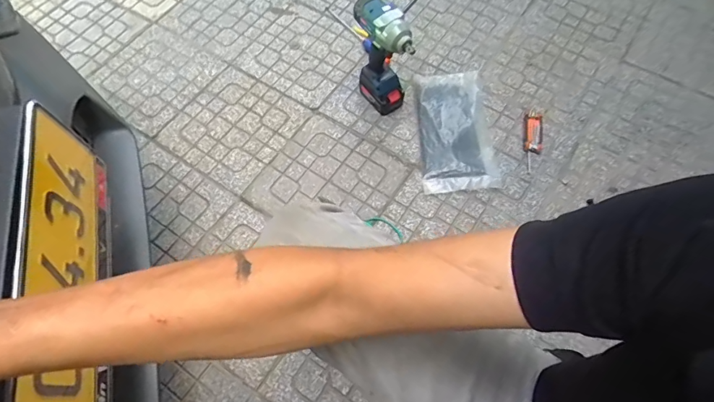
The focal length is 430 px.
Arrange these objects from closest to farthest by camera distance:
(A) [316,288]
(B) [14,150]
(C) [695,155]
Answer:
(A) [316,288] → (B) [14,150] → (C) [695,155]

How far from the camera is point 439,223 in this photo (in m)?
0.951

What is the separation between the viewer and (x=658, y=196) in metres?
0.240

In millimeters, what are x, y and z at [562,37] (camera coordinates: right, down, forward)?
(543, -432, 1129)

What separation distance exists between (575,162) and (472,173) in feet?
0.799

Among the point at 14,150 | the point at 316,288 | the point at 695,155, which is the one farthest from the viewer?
the point at 695,155

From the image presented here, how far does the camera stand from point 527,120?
1.028 m

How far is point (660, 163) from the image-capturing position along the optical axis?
96.4cm

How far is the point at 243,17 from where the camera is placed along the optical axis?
125.8 centimetres

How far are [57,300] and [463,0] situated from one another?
4.173ft

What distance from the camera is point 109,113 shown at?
74.6 centimetres

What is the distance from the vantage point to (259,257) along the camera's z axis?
1.026 ft

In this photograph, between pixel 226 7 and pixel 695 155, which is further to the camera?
pixel 226 7

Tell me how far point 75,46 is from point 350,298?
1319 millimetres

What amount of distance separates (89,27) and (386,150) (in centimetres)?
96.0

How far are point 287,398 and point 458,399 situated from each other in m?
0.467

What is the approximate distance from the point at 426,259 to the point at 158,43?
1213mm

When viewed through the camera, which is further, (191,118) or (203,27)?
(203,27)

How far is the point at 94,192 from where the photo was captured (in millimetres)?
520

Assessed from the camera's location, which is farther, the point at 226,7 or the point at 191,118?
the point at 226,7

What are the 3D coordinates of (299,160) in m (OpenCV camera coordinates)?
(-0.139, -0.097, 1.036)

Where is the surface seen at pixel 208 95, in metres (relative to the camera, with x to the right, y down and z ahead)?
(-0.392, -0.278, 1.129)

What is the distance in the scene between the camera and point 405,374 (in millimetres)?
447
